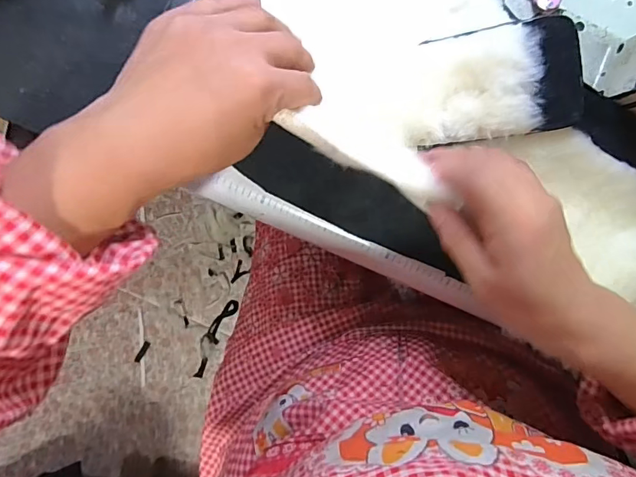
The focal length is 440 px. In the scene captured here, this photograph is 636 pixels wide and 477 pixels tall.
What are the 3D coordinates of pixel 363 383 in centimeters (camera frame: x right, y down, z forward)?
(3.7, 10.9, 34.7)

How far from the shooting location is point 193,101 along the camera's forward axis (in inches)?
7.90

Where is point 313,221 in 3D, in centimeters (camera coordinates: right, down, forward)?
(-0.1, -1.3, 32.0)

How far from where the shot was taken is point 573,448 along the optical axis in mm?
226

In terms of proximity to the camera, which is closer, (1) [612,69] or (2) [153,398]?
(1) [612,69]

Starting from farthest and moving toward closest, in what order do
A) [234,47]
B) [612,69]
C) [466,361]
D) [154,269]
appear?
[154,269] → [466,361] → [612,69] → [234,47]

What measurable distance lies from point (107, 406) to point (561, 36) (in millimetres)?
1221

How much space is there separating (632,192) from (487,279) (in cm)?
14.0

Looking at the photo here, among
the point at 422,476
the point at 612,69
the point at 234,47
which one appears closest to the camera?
the point at 422,476

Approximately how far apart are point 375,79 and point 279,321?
26.1 centimetres

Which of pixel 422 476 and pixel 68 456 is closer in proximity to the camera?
pixel 422 476

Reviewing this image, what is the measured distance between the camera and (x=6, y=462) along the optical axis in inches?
47.13

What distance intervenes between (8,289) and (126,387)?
1.067 m

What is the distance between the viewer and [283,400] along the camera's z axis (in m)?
0.361

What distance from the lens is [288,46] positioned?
0.757ft

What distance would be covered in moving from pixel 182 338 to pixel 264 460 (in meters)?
0.850

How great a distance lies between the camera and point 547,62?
0.804 feet

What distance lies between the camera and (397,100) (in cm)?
27.9

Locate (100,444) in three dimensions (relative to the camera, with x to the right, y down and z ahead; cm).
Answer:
(-49.8, 47.7, 117.1)

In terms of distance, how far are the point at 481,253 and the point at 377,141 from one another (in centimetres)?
10.1

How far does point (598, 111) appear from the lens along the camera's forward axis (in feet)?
0.878

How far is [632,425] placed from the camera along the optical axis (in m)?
0.236

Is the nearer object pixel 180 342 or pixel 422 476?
pixel 422 476
